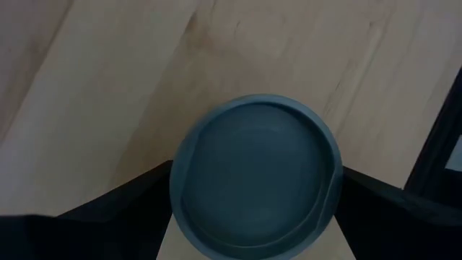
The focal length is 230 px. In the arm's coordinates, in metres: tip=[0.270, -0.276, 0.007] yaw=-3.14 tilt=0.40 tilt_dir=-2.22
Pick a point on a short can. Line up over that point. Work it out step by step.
Short can: at (257, 177)
Going straight down, the gripper lands at: (254, 172)
Offset right in the picture ≈ -0.003 m
Offset up in the picture ≈ 0.001 m
Picture right, in the arm's axes = (cos(yaw), sin(yaw)) = (cos(-3.14), sin(-3.14)) = (-1.000, -0.002)
Picture up, in the arm's axes = (-sin(yaw), cos(yaw)) = (0.002, -1.000)
Move = offset right * picture right + offset up * picture up = -0.003 * (-1.000, -0.002) + 0.001 * (0.002, -1.000) = (0.003, -0.001) m
Target = tip + move = (0.270, -0.276) + (0.003, -0.001) = (0.273, -0.277) m
Length of the move = sqrt(0.003^2 + (-0.001)^2) = 0.003 m
Lined up before moving (within 0.02 m)? 0.003 < 0.02, so yes
